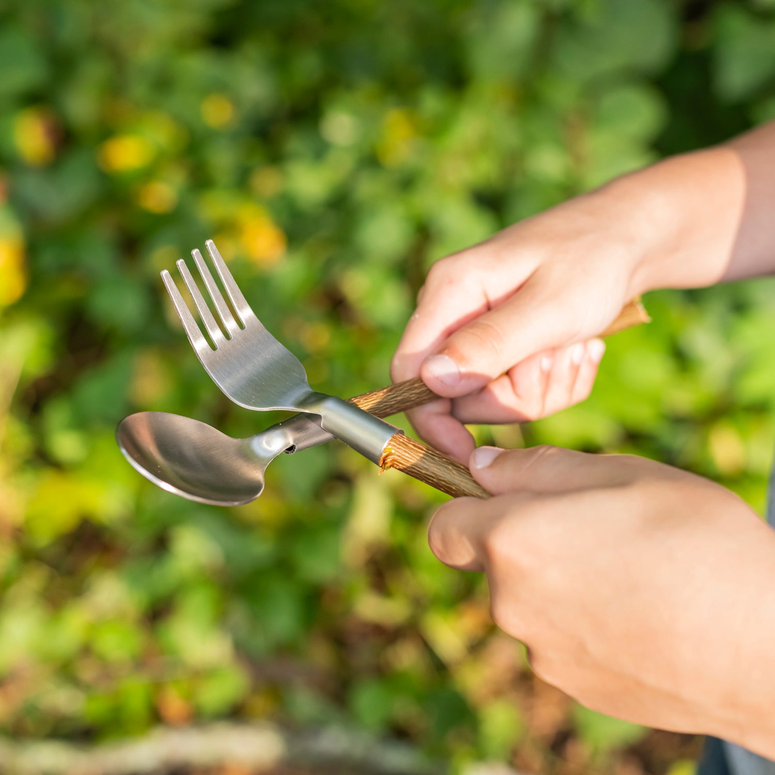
<question>I want to know how far the fork head is from the camera. A rough figure will do.</question>
<answer>Around 38 cm.</answer>
<question>How far is the fork at 289,383 from me, looking through this camera? A rough figure will do.</question>
<answer>About 36 cm from the camera.</answer>
<question>how far away is the spoon at 234,459 from the camera in this shot
A rough figure will do.</question>
<answer>Roughly 35 cm from the viewpoint.</answer>
<question>I'm wondering whether the fork head is less wide than 5 cm.</question>
<answer>Yes.</answer>
